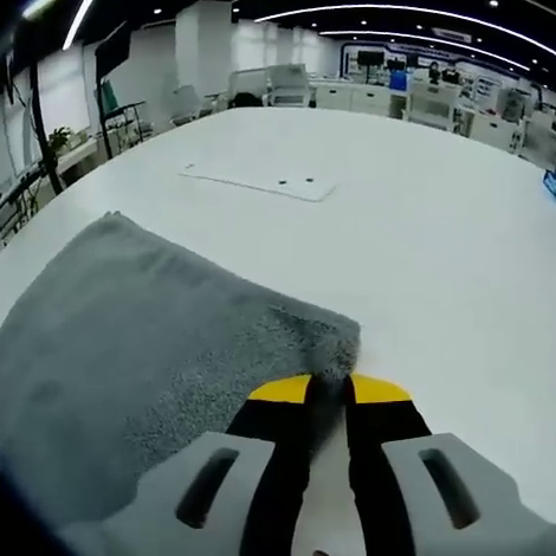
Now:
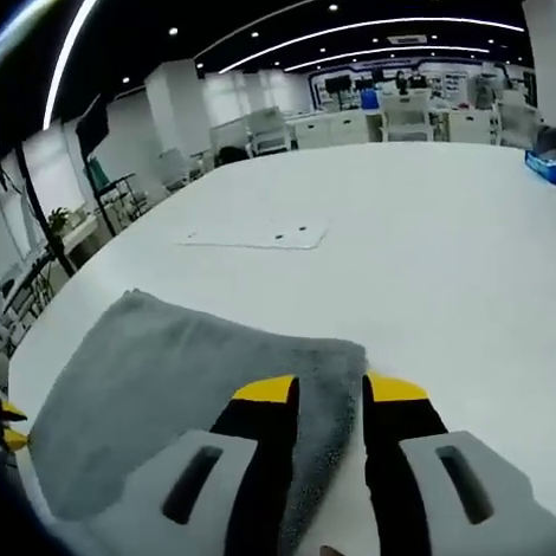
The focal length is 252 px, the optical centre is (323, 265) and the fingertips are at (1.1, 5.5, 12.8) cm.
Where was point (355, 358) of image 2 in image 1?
[347, 338]
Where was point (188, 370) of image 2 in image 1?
[157, 307]
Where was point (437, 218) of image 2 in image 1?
[453, 207]
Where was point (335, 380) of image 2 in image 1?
[323, 362]
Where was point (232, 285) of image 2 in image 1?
[222, 223]
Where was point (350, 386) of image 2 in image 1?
[339, 373]
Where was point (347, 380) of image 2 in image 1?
[335, 366]
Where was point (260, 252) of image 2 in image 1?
[260, 195]
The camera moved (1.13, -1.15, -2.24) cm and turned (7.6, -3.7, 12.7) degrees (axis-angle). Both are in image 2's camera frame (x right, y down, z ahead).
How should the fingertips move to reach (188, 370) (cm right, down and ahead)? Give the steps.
In image 1: (157, 307)
Lens distortion: too large to triangulate
Depth ≈ 18.0 cm
Right of the camera ≈ -11.6 cm
Down from the camera ≈ 9.1 cm
From the fingertips = (right, down, depth) - fingertips = (-11.6, 9.1, 18.0) - (1.1, 5.5, 12.8) = (-12.7, 3.6, 5.2) cm
Is that point where the fingertips would close? no
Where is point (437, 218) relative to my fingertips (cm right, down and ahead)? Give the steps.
In image 1: (453, 207)
Lens distortion: too large to triangulate
Depth ≈ 29.5 cm
Right of the camera ≈ 14.6 cm
Down from the camera ≈ -6.1 cm
From the fingertips = (right, down, depth) - fingertips = (14.6, -6.1, 29.5) - (1.1, 5.5, 12.8) = (13.5, -11.6, 16.7) cm
Is that point where the fingertips would close? no
